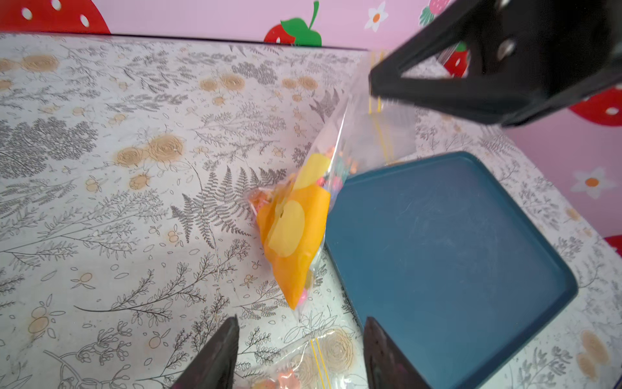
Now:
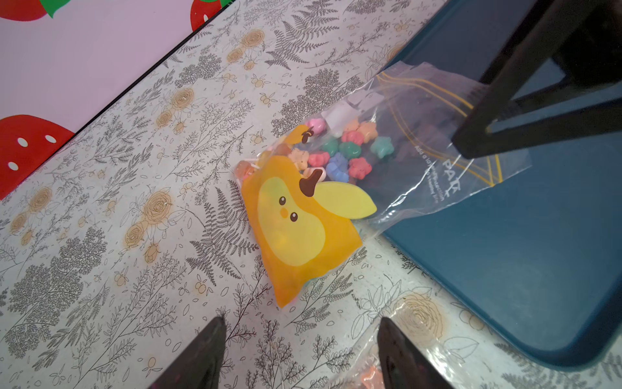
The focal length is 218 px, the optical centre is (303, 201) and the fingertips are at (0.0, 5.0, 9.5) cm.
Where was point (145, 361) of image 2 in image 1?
[79, 273]
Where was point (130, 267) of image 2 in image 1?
[109, 181]
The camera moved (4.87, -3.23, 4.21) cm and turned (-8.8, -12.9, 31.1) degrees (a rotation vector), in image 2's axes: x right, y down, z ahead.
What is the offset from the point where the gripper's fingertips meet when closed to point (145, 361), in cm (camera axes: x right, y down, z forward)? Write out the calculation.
Same point in image 1: (79, 273)
Lens distortion: small
With the camera's turn undone = (79, 273) rotated by (8.8, 12.9, -31.1) degrees = (214, 303)
Parallax in x = 214 - 145 = 69 px
Pixels from centre = 214 - 303 = -89 px
Depth = (focal length * move right - pixels from centre * move ahead) / parallax = (218 * 4.87 - (-89) * 4.21) / 69 = (1061.66 - (-374.69)) / 69 = 1436.35 / 69 = 20.8 cm
Right of the camera: about -15.1 cm
Down from the camera: about 14.3 cm
From the fingertips = (right, down, depth) - fingertips = (-15.1, 14.3, 20.8) - (0.0, 5.0, 9.5) = (-15.1, 9.3, 11.3) cm
Between the fingers? no
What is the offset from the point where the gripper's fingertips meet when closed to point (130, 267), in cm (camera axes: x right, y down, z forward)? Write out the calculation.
Same point in image 1: (109, 181)
Lens distortion: small
With the camera's turn undone = (109, 181) rotated by (8.8, 12.9, -31.1) degrees = (189, 230)
Parallax in x = 189 - 130 = 59 px
Pixels from centre = 189 - 303 = -114 px
Depth = (focal length * move right - pixels from centre * move ahead) / parallax = (218 * 4.87 - (-114) * 4.21) / 59 = (1061.66 - (-479.94)) / 59 = 1541.6 / 59 = 26.1 cm
Right of the camera: about -20.7 cm
Down from the camera: about 7.4 cm
From the fingertips = (right, down, depth) - fingertips = (-20.7, 7.4, 26.1) - (0.0, 5.0, 9.5) = (-20.7, 2.4, 16.6) cm
Between the fingers? no
